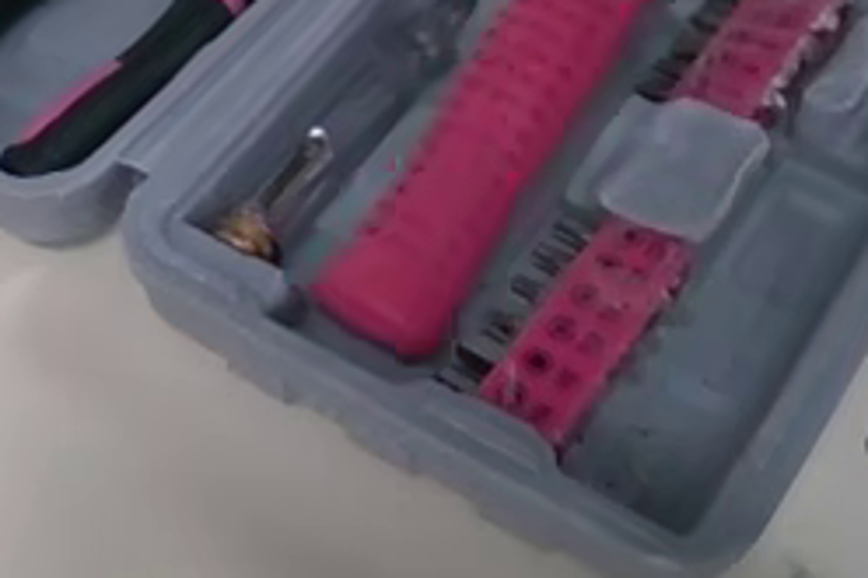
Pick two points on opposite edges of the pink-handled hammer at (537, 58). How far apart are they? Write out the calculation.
Actual size ~ 2.5 cm
Edge pixels: (487, 28), (594, 94)
Size in the image = sqrt((594 - 487)**2 + (94 - 28)**2) = 126 px
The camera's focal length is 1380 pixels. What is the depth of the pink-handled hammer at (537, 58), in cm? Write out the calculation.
Depth = focal length * actual size / size in the image = 1380 * 2.5 / 126 = 27.4 cm
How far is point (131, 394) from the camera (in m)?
0.24
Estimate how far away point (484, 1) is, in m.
0.28
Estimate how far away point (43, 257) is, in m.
0.26
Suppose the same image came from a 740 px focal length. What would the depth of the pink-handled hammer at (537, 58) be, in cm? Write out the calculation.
Depth = focal length * actual size / size in the image = 740 * 2.5 / 126 = 14.7 cm
